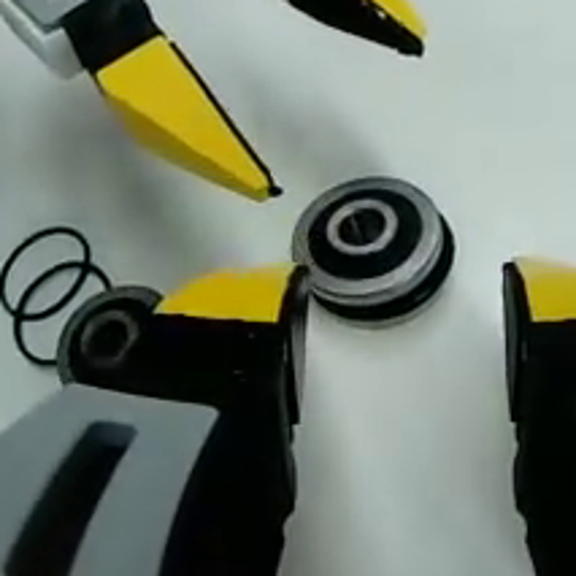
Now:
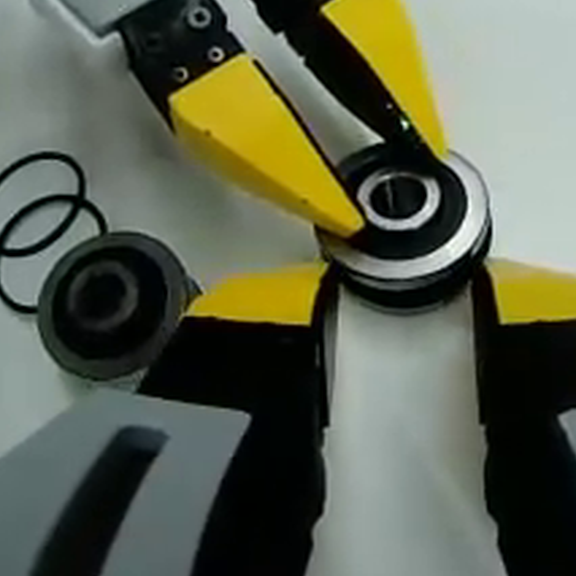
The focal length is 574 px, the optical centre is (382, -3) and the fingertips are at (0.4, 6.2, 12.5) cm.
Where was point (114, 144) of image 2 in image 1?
[105, 206]
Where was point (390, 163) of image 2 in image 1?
[356, 197]
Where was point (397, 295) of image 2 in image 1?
[360, 309]
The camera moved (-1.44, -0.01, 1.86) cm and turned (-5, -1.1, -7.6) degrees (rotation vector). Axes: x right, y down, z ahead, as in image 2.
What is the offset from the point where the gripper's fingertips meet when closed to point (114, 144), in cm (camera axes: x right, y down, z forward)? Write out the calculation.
Match in image 1: (105, 206)
Lens distortion: too large to triangulate
Depth ≈ 17.2 cm
Right of the camera ≈ -8.9 cm
Down from the camera ≈ 4.9 cm
From the fingertips = (right, down, depth) − fingertips = (-8.9, 4.9, 17.2) − (0.4, 6.2, 12.5) = (-9.3, -1.3, 4.7) cm
Would the fingertips close on that exact spot? no
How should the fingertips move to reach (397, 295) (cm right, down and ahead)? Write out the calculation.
Match in image 1: (360, 309)
Lens distortion: too large to triangulate
Depth ≈ 11.4 cm
Right of the camera ≈ 0.3 cm
Down from the camera ≈ 6.5 cm
From the fingertips = (right, down, depth) − fingertips = (0.3, 6.5, 11.4) − (0.4, 6.2, 12.5) = (-0.1, 0.3, -1.1) cm
Would the fingertips close on that exact spot? yes
